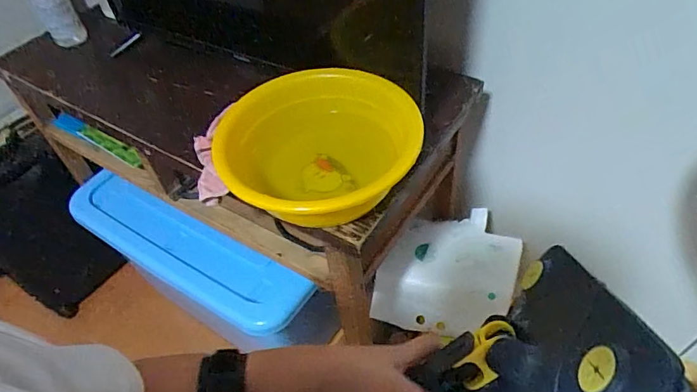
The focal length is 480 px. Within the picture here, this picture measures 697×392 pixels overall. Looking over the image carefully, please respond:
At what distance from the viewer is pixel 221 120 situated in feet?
2.449

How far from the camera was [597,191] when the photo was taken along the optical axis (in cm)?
114.1

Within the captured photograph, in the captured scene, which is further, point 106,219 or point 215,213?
point 106,219

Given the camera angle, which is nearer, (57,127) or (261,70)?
(261,70)

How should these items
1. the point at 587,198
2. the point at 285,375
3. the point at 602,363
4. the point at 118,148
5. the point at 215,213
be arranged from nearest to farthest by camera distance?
1. the point at 602,363
2. the point at 285,375
3. the point at 215,213
4. the point at 118,148
5. the point at 587,198

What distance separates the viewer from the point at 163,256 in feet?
3.737

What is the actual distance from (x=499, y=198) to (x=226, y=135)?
0.765 metres

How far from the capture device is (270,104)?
29.70 inches

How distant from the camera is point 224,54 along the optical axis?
1.008m

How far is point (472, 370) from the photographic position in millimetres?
393

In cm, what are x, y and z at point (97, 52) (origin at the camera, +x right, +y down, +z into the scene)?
(-60.5, -34.5, 114.8)

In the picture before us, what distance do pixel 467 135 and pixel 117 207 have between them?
89.8 cm

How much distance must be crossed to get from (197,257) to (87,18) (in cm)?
62.0

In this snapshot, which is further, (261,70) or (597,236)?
(597,236)

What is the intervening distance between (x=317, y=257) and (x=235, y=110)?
28.3 centimetres

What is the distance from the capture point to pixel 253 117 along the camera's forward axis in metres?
0.750

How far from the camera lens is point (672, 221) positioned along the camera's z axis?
42.53 inches

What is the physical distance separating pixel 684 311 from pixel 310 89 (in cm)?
99.7

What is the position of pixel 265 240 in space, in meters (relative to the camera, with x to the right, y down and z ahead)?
(-0.153, 0.082, 0.872)

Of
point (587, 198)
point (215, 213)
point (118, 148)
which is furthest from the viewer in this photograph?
point (587, 198)

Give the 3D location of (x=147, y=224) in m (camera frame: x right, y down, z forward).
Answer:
(-0.504, 0.072, 1.191)

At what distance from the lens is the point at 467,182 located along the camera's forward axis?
1244 millimetres

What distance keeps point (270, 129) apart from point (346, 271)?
0.841 ft
